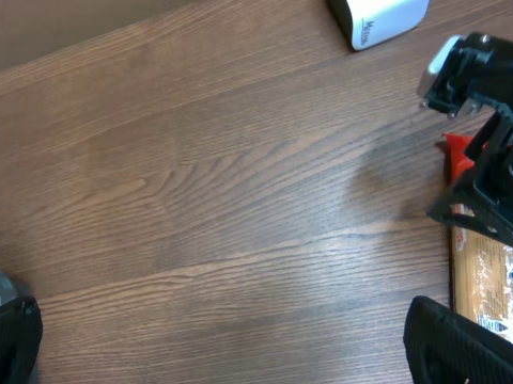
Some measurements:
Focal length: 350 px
Compute the depth of the white barcode scanner near (373, 20) in camera coordinates. I need it in cm.
=> 39.0 centimeters.
For alignment with the white barcode scanner near (373, 20), what lateral step should the arm take? I need it in cm.
=> Right by 17.6 centimeters.
I want to point straight at the white barcode scanner near (373, 20). In my camera view, up or down?
=> Up.
